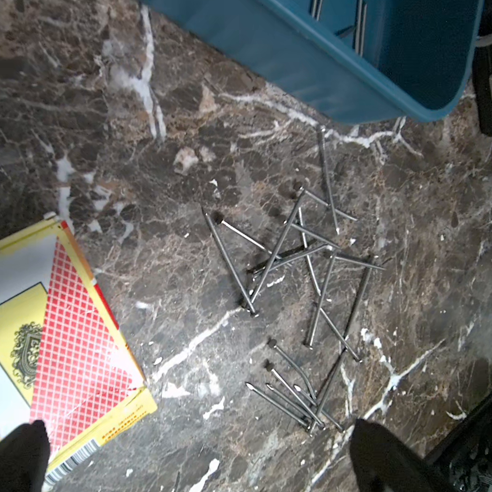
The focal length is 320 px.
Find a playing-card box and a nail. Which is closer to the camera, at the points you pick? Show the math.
Playing-card box: pixel (10, 324), depth: about 13.2 cm
Nail: pixel (210, 222), depth: about 19.4 cm
Depths: 13.2 < 19.4
Closer: playing-card box
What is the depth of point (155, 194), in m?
0.177
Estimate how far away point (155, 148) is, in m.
0.175
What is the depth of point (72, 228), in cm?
15.8
